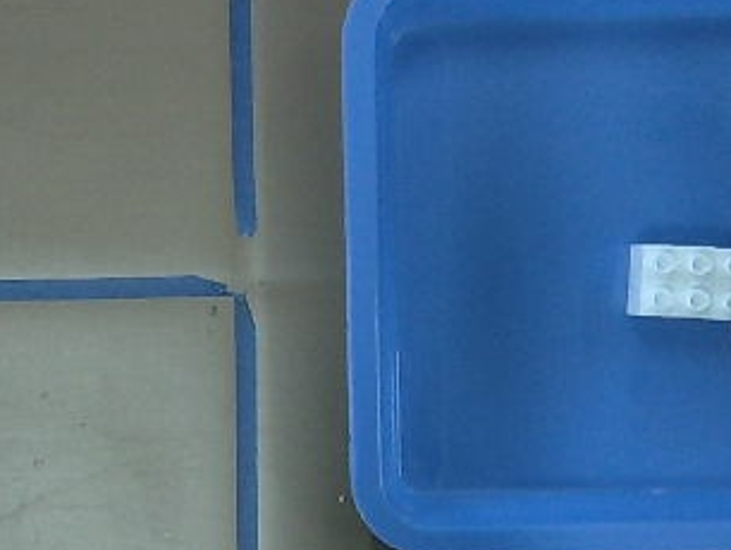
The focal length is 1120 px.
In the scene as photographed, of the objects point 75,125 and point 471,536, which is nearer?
point 471,536

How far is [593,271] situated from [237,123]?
0.569 feet

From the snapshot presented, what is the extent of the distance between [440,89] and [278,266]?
10.6 centimetres

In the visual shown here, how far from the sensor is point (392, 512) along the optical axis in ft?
1.500

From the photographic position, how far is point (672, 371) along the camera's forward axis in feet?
1.671

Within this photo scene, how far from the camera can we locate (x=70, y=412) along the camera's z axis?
495mm

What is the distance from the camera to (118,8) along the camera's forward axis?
1.612 feet

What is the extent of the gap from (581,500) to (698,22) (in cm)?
21.2

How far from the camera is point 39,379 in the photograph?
49.4 cm

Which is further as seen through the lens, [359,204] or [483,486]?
[483,486]

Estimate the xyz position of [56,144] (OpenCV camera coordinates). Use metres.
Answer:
(-0.138, -0.058, 0.494)

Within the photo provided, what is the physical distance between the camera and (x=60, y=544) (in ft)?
1.623

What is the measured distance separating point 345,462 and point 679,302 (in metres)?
0.161

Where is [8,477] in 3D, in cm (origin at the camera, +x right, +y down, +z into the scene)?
(-16.3, 9.2, 49.3)

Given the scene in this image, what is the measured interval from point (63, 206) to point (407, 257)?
0.156 metres

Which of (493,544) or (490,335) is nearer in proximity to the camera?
(493,544)

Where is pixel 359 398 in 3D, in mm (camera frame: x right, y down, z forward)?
(-3, 51, 459)

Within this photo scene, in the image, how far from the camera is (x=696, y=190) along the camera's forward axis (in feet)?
1.684

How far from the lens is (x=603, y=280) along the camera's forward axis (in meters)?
0.517

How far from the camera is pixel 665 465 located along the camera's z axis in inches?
19.96

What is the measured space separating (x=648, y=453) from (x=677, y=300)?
6.9 centimetres
